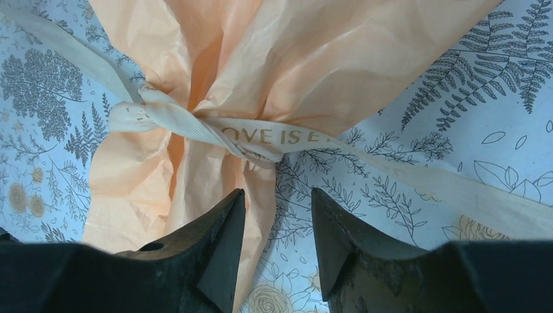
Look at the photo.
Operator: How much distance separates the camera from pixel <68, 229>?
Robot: 324mm or so.
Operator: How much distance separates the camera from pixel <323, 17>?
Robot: 125mm or so.
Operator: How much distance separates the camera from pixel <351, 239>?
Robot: 80mm or so.
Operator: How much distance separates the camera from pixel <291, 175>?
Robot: 216mm or so.
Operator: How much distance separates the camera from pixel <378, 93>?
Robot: 146mm or so.
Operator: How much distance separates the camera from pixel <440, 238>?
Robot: 181mm or so.
